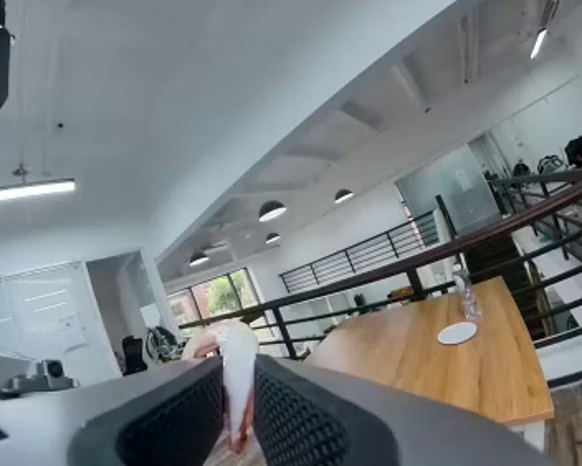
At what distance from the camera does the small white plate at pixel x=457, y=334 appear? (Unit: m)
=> 0.673 meters.
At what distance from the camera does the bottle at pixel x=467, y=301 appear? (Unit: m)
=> 0.717 meters.
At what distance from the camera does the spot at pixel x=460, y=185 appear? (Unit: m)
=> 4.633 meters.
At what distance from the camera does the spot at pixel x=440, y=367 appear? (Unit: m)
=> 0.590 meters.
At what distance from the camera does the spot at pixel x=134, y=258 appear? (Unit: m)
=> 2.748 meters.
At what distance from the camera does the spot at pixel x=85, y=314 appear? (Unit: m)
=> 1.919 meters.
